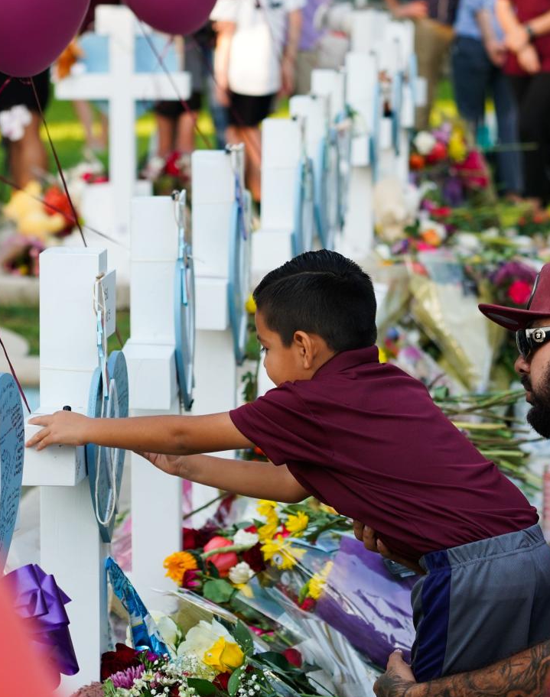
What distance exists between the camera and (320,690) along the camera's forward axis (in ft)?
18.3

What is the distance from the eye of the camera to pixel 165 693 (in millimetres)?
4338

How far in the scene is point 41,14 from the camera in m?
5.71

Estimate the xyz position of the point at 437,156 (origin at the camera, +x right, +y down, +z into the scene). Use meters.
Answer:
(0.91, -1.07, 15.47)

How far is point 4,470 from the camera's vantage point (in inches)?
163

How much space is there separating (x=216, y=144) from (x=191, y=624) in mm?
13267

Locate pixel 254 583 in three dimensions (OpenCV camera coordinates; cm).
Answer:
(-5, 51, 606)

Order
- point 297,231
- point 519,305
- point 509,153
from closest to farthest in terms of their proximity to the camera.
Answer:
point 297,231
point 519,305
point 509,153

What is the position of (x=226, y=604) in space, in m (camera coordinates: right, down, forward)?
(-0.10, 0.55, 5.92)

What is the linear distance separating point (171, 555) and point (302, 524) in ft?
1.26

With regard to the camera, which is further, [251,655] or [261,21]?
[261,21]

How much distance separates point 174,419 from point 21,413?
2.26 ft

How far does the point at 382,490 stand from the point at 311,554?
1343 millimetres

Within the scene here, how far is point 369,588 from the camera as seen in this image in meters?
6.03

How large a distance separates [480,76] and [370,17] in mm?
3005

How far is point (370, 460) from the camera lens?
16.0 ft

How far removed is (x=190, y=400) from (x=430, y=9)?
13100 millimetres

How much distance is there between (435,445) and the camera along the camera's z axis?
4976 mm

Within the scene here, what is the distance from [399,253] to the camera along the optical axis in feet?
39.0

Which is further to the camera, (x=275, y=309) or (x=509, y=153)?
(x=509, y=153)

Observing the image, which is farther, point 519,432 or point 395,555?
point 519,432

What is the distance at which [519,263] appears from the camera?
38.8 feet

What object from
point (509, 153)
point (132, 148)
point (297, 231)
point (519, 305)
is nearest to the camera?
point (297, 231)
